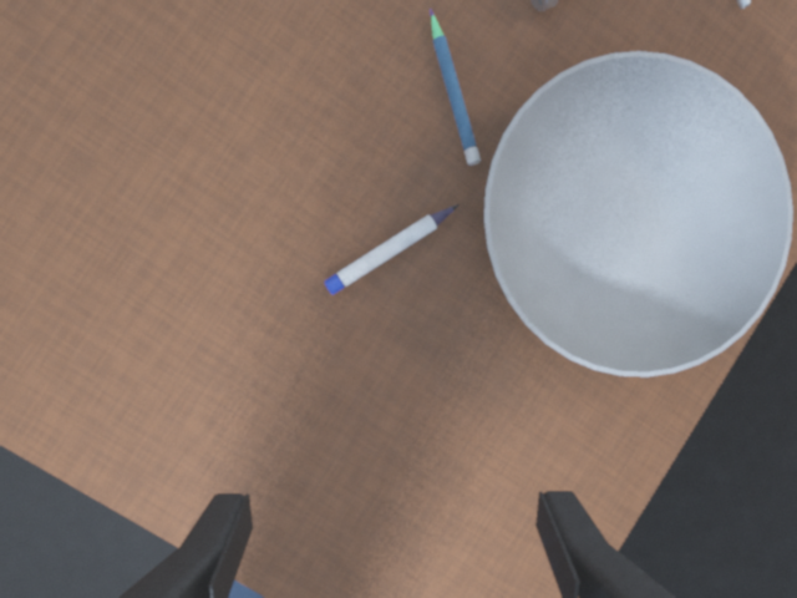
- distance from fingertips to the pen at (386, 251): 9.1 inches
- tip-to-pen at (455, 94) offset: right: 1.6 inches, up: 4.3 inches, forward: 10.5 inches
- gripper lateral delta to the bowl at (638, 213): right: 6.7 inches
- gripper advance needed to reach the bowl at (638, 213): 10.2 inches
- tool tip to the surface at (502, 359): 9.7 inches
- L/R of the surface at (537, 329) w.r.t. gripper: right
